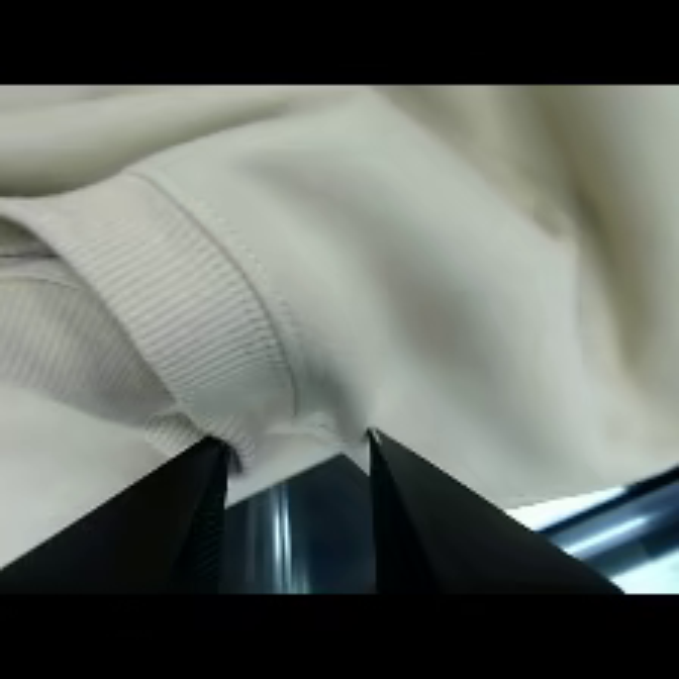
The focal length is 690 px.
How far back from the lens is point (x=668, y=528)? Answer: Around 203mm.
